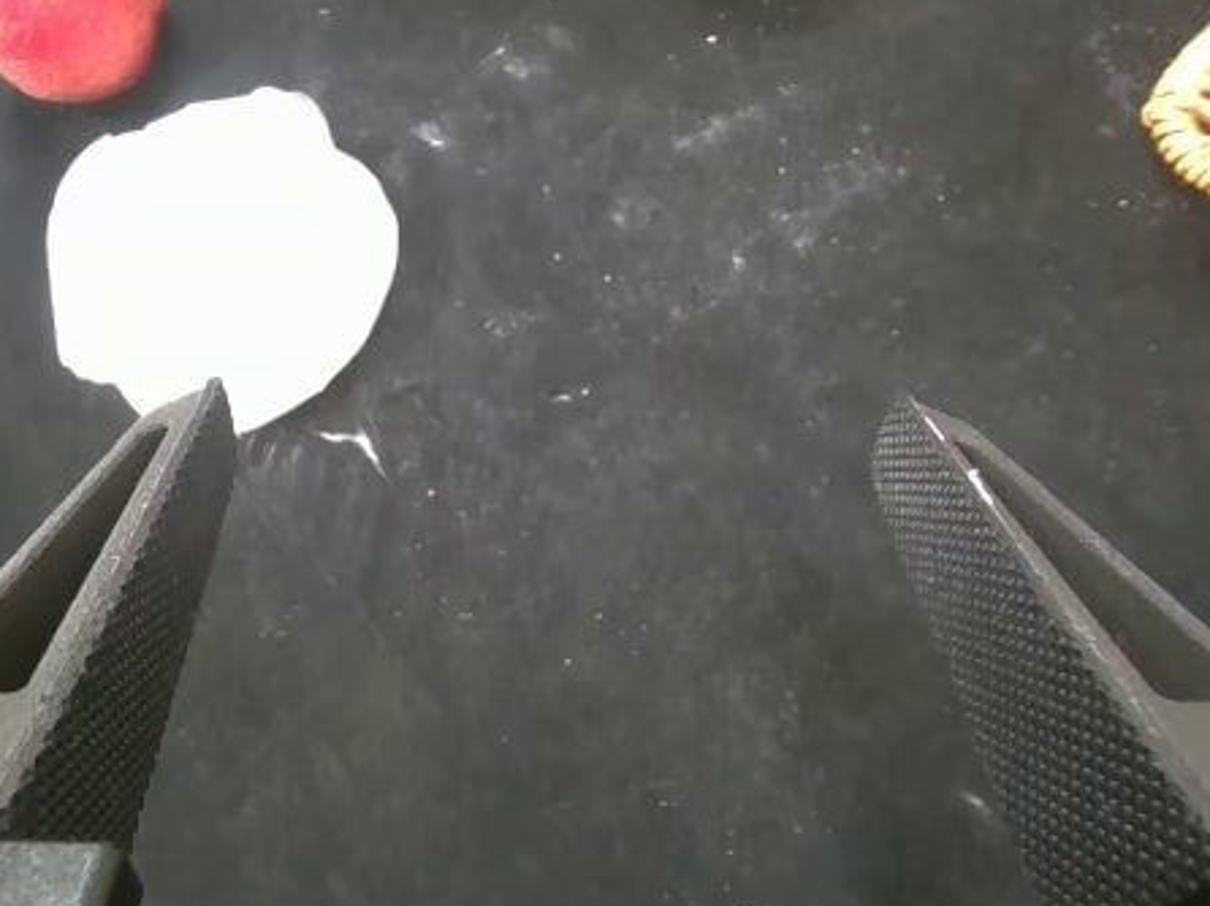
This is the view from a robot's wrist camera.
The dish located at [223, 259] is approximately 10.8 cm in width.
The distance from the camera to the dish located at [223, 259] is 24.8 cm.
